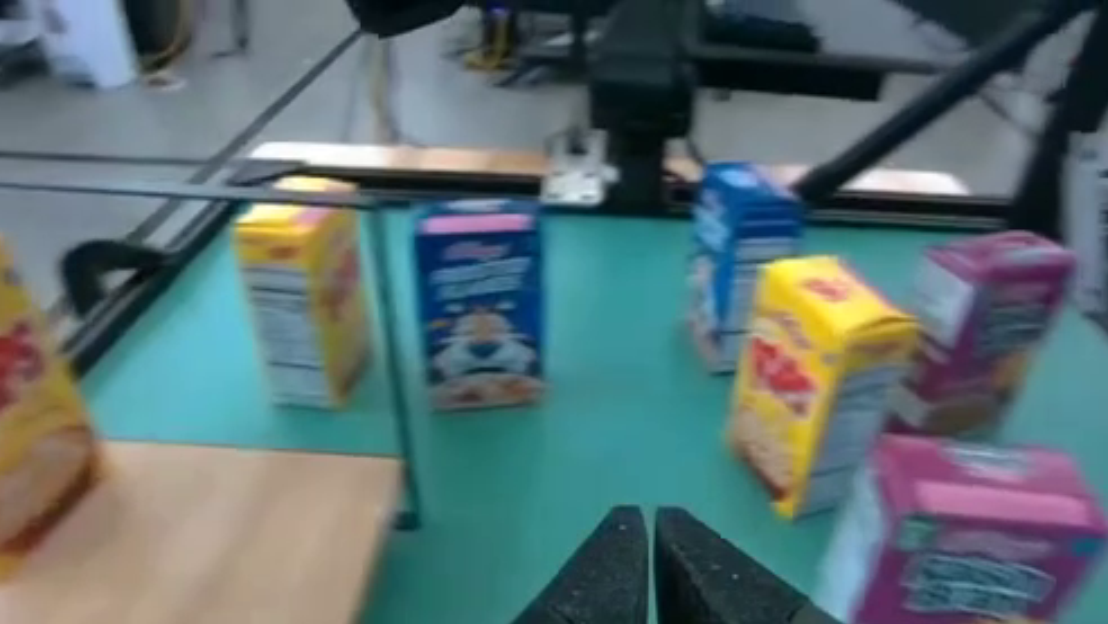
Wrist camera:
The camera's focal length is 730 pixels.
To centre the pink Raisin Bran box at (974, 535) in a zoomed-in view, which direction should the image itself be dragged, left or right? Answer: left
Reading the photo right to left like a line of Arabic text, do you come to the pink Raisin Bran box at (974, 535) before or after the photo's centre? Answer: before
